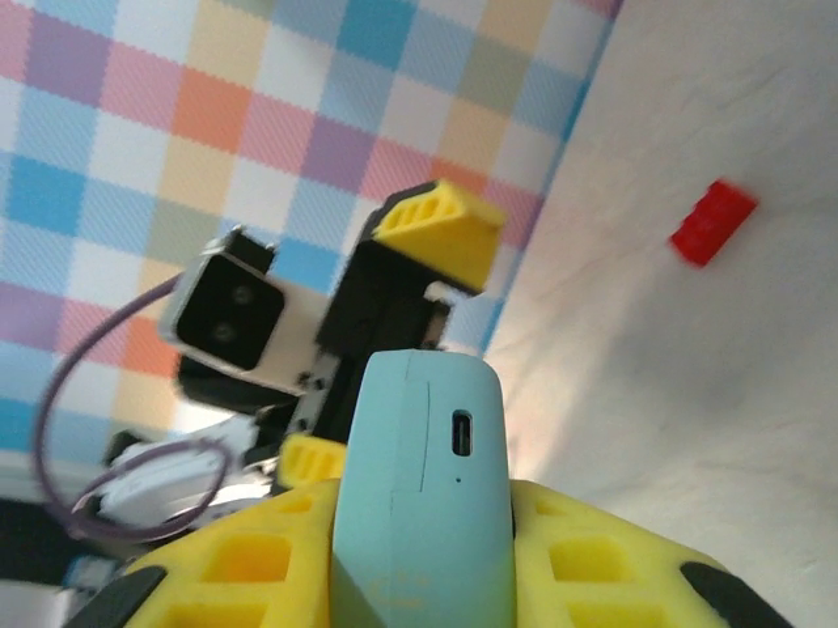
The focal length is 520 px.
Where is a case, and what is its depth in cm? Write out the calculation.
Location: (419, 497)
Edge pixels: (339, 488), (508, 488)
Apparent span = 508 − 339 = 169 px
True span ≈ 2.5 cm
Depth = focal length × true span ÷ apparent span = 520 × 2.5 ÷ 169 = 7.7 cm
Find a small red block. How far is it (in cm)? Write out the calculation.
Location: (712, 220)
Edge pixels: (692, 208), (729, 237)
Apparent span = √((729 − 692)² + (237 − 208)²) = 47 px
True span ≈ 3.6 cm
Depth = focal length × true span ÷ apparent span = 520 × 3.6 ÷ 47 = 39.8 cm
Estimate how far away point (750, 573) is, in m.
0.315
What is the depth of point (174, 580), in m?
0.061
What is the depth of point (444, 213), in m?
0.190
